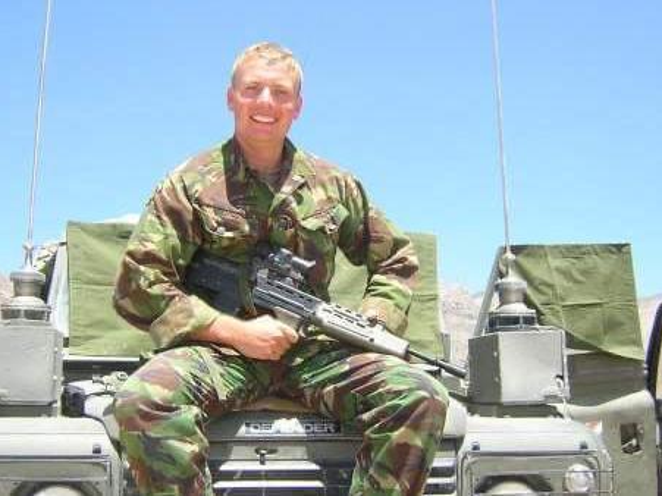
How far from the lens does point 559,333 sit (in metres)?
4.31

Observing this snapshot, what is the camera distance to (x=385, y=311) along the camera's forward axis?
423 centimetres

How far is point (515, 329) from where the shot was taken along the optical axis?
4.35 meters

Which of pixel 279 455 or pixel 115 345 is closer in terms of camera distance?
pixel 279 455

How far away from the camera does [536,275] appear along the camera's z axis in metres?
6.67

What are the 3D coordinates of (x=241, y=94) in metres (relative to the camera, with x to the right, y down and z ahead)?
(-0.33, -0.57, 4.18)

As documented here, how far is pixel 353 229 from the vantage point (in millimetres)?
4401

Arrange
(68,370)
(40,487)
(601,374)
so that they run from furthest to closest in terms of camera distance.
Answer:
(601,374), (68,370), (40,487)

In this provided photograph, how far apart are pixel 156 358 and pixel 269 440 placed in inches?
19.3

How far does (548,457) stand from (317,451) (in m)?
0.81

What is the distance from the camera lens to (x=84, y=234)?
627 centimetres

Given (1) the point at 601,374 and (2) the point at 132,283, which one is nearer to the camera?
(2) the point at 132,283

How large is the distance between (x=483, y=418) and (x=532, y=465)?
324mm

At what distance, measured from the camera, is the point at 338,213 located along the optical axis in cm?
432

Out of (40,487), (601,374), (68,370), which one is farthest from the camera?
(601,374)

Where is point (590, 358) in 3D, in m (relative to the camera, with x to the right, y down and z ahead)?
(1.52, 0.65, 6.61)

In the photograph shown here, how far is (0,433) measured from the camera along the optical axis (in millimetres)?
3751

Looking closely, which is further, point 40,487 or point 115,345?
point 115,345

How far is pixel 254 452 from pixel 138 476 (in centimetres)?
46

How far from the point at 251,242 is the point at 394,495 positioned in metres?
1.09

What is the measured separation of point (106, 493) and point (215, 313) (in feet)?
2.34

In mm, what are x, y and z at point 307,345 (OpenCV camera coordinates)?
(-85, 352, 4069)

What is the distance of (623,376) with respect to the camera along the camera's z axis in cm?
661
